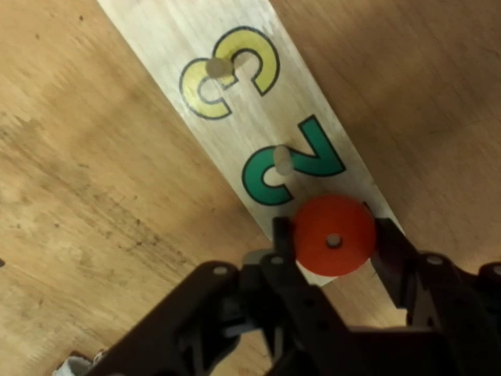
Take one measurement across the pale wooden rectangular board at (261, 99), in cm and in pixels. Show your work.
Real span ≈ 5.6 cm
Endpoints: (201, 144), (306, 67)
Span in pixels = √((306 - 201)² + (144 - 67)²) = 130 px
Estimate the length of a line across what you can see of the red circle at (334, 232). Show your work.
Real span ≈ 3.4 cm
Endpoints: (334, 195), (334, 276)
Span in pixels = 276 - 195 = 81 px
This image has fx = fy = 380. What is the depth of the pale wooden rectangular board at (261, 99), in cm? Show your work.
Distance from the camera = focal length · real span / span in pixels = 380 · 5.6 / 130 = 16.4 cm
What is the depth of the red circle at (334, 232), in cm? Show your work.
Distance from the camera = focal length · real span / span in pixels = 380 · 3.4 / 81 = 16.0 cm
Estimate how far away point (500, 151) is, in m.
0.171
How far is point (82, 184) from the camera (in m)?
0.178
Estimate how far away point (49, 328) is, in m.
0.208
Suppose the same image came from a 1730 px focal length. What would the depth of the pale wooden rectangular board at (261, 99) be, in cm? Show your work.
Distance from the camera = focal length · real span / span in pixels = 1730 · 5.6 / 130 = 74.5 cm
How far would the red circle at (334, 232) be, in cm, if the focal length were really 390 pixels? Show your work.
Distance from the camera = focal length · real span / span in pixels = 390 · 3.4 / 81 = 16.4 cm
